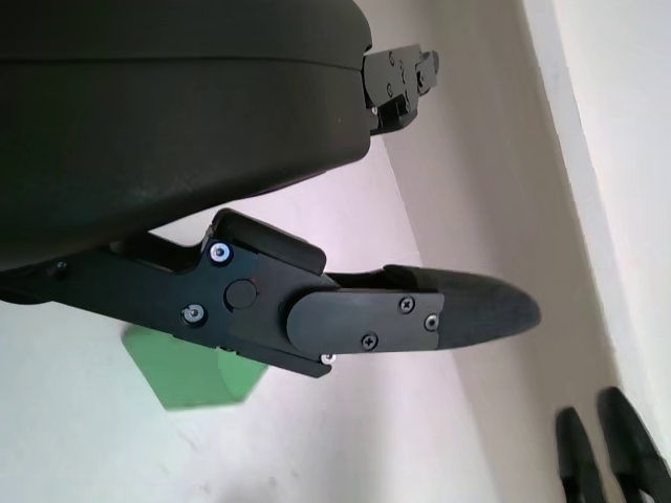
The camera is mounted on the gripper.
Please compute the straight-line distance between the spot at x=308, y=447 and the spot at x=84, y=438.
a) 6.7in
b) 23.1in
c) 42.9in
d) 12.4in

a

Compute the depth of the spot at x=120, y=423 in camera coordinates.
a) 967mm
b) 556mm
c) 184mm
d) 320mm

c

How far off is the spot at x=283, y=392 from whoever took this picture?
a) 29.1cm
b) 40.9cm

a

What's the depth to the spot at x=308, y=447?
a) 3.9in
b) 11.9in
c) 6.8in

b

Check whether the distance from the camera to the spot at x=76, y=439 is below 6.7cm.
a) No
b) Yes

a

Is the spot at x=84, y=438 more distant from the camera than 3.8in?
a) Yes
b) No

a

